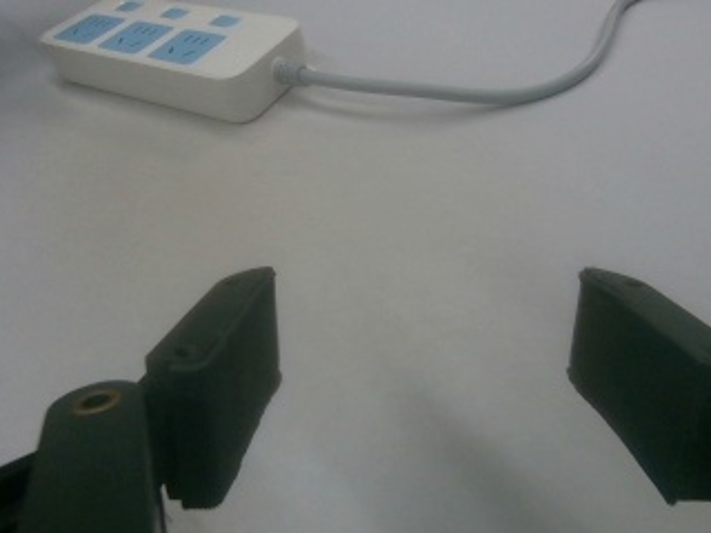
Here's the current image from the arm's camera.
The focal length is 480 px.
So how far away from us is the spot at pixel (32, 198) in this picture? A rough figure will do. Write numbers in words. twenty-five centimetres
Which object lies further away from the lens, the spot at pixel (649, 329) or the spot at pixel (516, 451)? the spot at pixel (516, 451)
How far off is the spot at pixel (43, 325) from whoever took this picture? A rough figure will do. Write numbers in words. twenty centimetres
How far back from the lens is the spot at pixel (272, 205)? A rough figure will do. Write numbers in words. twenty-three centimetres
